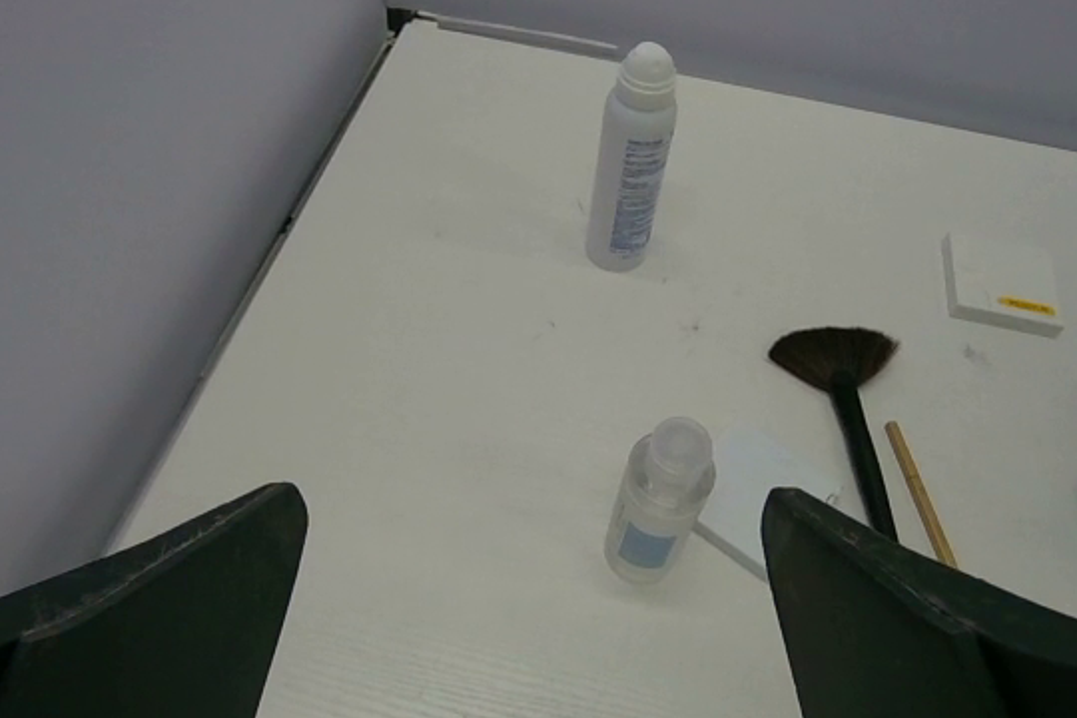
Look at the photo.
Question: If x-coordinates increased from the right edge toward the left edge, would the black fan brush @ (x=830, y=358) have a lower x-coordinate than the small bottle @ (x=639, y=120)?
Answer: yes

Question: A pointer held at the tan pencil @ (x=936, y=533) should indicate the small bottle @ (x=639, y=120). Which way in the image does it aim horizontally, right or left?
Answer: left

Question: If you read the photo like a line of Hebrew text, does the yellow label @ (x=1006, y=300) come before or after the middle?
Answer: before

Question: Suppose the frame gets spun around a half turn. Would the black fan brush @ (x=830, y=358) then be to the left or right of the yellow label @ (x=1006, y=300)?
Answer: right

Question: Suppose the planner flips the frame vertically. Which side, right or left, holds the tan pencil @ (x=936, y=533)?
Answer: right

